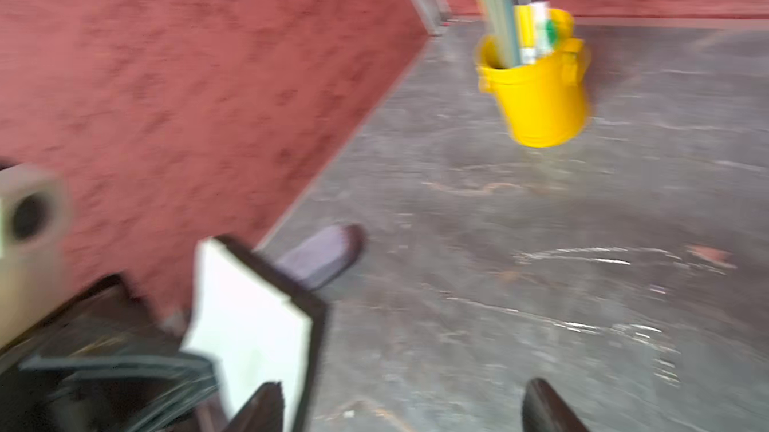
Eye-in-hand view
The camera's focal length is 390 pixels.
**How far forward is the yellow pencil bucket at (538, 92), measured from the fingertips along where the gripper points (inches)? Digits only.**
13.5

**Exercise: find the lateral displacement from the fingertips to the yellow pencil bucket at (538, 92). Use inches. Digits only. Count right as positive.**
5.7

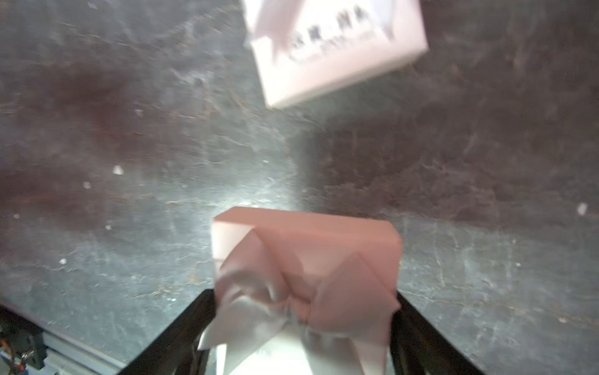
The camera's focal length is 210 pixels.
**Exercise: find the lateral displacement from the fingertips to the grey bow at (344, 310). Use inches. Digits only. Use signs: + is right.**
0.6

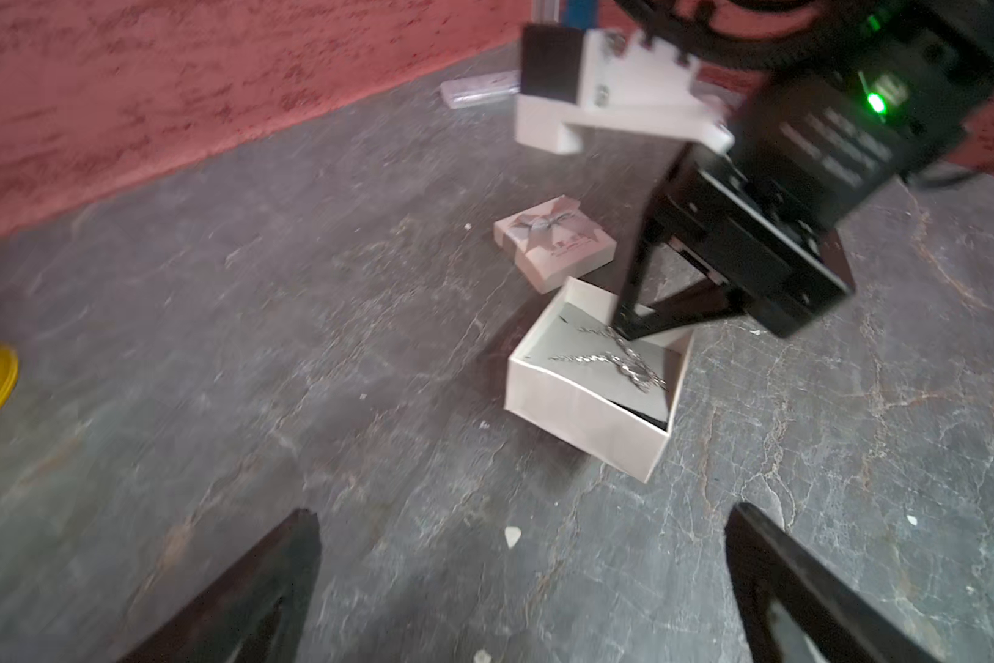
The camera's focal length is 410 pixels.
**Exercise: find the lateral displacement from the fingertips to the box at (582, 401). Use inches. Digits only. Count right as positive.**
1.0

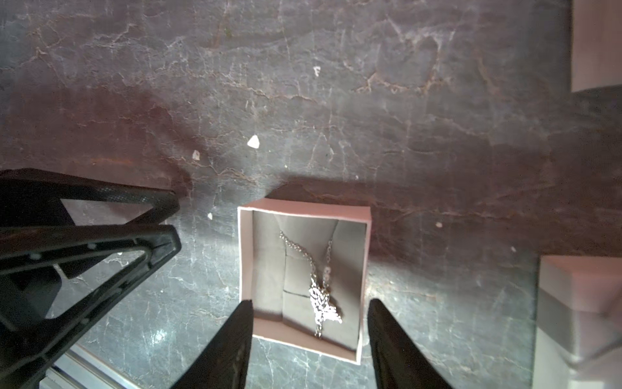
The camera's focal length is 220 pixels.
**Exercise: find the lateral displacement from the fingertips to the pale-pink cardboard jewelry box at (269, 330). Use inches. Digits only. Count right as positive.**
-0.9

